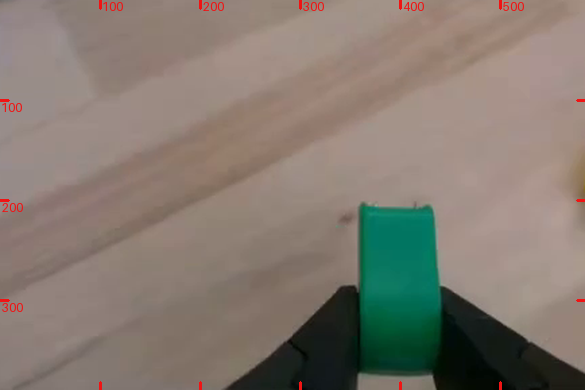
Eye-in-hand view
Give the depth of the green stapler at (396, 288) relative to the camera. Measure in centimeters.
Approx. 9.2cm.
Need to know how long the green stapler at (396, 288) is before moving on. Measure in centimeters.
Approx. 3.6cm.
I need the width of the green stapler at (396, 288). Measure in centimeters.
Approx. 1.7cm.
